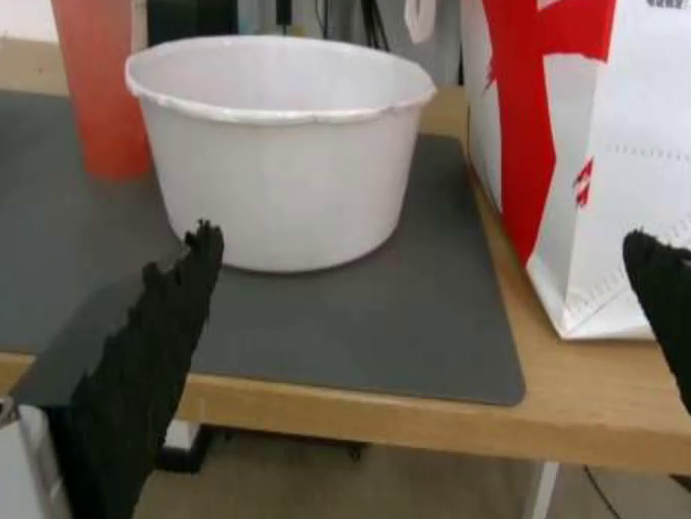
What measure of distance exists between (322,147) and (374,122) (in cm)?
3.6

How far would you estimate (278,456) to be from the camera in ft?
4.070

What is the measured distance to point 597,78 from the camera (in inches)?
9.83

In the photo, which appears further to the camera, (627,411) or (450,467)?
(450,467)

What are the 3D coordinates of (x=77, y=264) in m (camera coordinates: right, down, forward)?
(-0.184, 0.002, 0.356)

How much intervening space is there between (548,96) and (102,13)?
0.343 meters

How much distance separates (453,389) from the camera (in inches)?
10.93

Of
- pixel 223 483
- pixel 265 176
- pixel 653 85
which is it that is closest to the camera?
pixel 653 85

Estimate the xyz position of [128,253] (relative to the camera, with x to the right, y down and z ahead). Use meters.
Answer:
(-0.156, -0.004, 0.371)

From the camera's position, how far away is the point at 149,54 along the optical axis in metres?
0.403

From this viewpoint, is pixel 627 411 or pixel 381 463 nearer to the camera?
pixel 627 411

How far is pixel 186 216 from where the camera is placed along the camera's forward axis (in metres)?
0.350

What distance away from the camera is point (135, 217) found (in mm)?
406

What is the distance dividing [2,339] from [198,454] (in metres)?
1.000

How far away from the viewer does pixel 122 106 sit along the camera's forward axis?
0.440 m

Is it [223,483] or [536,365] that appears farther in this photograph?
[223,483]

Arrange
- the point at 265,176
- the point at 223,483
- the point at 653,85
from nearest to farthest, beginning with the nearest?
the point at 653,85 < the point at 265,176 < the point at 223,483

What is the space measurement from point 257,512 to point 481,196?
875 mm

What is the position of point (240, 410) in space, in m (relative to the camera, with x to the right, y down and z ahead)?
(-0.056, 0.062, 0.276)

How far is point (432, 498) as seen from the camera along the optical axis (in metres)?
1.180

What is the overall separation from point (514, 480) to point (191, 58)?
111.5cm

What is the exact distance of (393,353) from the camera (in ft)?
0.984

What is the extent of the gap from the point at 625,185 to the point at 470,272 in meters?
0.133
